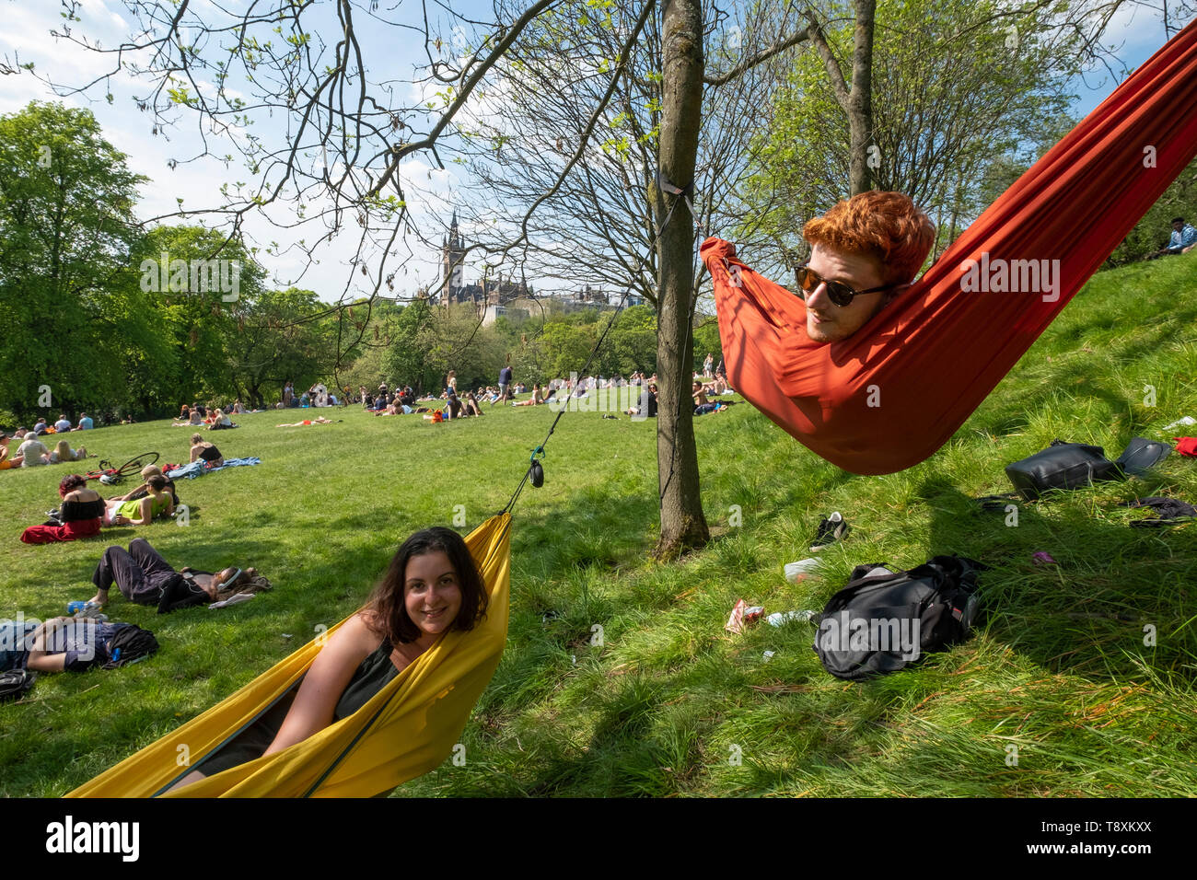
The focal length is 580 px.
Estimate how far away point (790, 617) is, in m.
3.328
